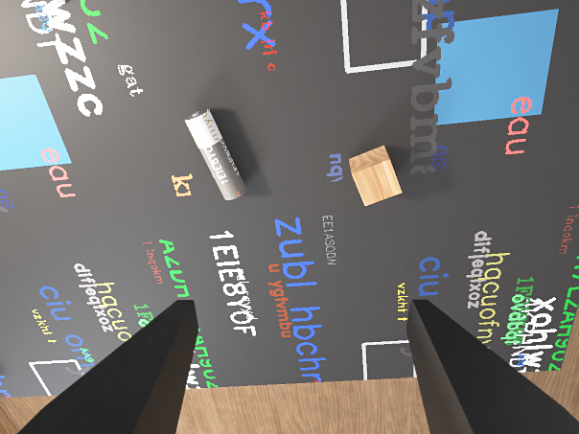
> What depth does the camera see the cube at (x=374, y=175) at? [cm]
It's about 28.8cm away.
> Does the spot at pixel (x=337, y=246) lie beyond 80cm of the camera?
no
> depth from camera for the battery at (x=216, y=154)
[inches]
11.7in, roughly.
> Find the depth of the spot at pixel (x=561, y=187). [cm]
Roughly 31.4cm.
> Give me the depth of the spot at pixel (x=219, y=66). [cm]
Its depth is about 28.4cm.
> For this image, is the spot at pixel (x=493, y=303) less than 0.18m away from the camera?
no
